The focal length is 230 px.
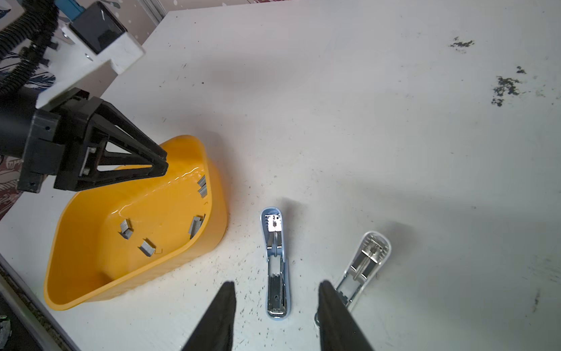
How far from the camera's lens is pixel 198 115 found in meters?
0.437

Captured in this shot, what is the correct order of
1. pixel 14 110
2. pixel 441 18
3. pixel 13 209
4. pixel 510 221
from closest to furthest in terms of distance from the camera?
1. pixel 14 110
2. pixel 510 221
3. pixel 441 18
4. pixel 13 209

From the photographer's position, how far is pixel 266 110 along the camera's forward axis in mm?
389

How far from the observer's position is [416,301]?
229 millimetres

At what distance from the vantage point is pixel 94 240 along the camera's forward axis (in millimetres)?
359

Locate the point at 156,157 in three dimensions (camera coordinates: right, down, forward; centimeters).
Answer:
(-12.9, -1.8, 23.4)

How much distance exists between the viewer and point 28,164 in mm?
167

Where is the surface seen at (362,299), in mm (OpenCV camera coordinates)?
(85, 119, 242)

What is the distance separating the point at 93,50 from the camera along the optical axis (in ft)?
0.572

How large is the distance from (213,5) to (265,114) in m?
0.467

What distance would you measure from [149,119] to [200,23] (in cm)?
30.8

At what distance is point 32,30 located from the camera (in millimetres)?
162

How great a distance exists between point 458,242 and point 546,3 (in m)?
0.365

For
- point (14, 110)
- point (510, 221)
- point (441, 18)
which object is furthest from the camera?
point (441, 18)

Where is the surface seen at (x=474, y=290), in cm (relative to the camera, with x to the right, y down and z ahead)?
(18.0, 10.0, 22.1)

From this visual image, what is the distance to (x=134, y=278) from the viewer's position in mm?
266

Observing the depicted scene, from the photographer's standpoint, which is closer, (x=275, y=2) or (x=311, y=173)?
(x=311, y=173)

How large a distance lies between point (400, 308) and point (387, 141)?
181mm

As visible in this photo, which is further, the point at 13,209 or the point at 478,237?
the point at 13,209

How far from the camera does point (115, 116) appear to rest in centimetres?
22.8

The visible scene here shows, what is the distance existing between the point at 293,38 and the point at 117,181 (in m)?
0.399

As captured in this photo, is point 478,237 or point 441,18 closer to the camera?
point 478,237

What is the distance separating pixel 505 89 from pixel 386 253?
0.257 meters
